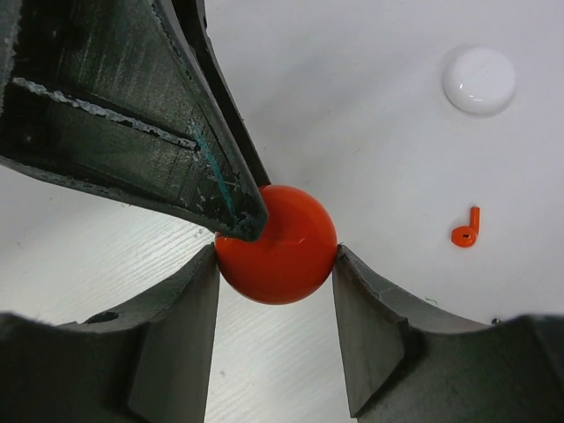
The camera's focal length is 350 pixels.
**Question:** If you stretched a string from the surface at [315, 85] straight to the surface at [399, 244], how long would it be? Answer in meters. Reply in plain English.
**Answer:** Taking depth into account, the surface at [315, 85] and the surface at [399, 244] are 0.140 meters apart.

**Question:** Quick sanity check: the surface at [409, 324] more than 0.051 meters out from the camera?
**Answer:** yes

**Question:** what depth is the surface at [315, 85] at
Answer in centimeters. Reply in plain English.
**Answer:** Looking through the camera, the surface at [315, 85] is about 27.4 centimeters away.

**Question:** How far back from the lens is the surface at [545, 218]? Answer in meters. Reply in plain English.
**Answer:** The distance from the camera to the surface at [545, 218] is 0.245 meters.

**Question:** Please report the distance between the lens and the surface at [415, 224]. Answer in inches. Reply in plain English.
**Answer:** The distance from the camera to the surface at [415, 224] is 9.9 inches.

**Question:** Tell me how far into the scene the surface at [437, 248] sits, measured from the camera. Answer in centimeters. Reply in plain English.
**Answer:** Looking through the camera, the surface at [437, 248] is about 24.8 centimeters away.

